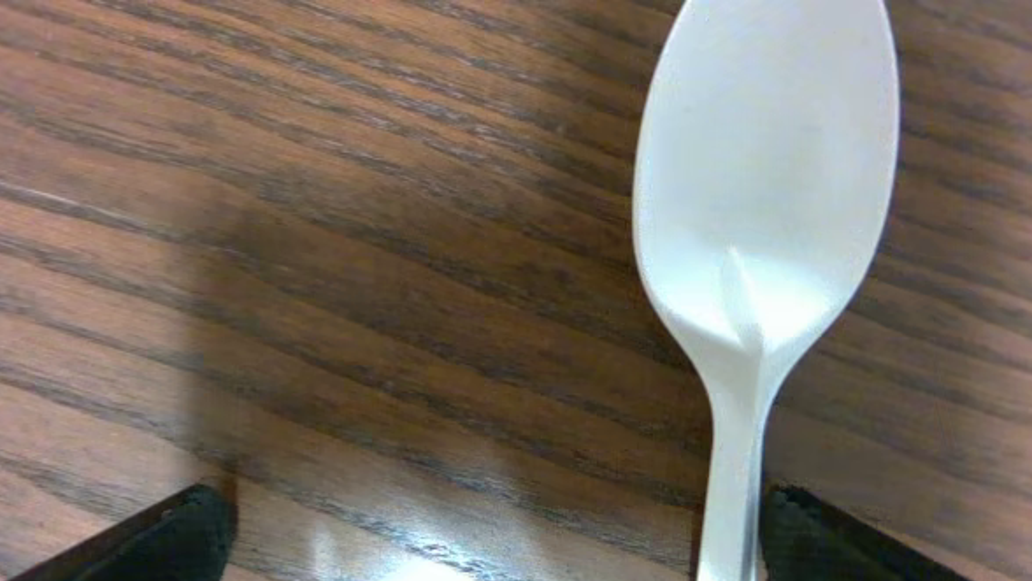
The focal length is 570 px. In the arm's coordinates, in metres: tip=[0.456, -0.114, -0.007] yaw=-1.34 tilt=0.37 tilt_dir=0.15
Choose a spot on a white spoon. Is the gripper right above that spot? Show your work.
White spoon: at (767, 150)
Spot straight below the gripper: (482, 510)
Error right in the picture ≈ 0.040 m
Error up in the picture ≈ 0.060 m
Picture right, in the arm's axes = (cos(yaw), sin(yaw)) = (cos(-1.34), sin(-1.34)) = (0.229, -0.973)
Picture up, in the arm's axes = (-sin(yaw), cos(yaw)) = (0.973, 0.229)
Move = error right * picture right + error up * picture up = 0.040 * (0.229, -0.973) + 0.060 * (0.973, 0.229) = (0.068, -0.025) m
Target = tip + move = (0.456, -0.114) + (0.068, -0.025) = (0.524, -0.139) m
Length of the move = sqrt(0.068^2 + (-0.025)^2) = 0.072 m
Lined up (within 0.02 m)? 0.072 >= 0.02, so no
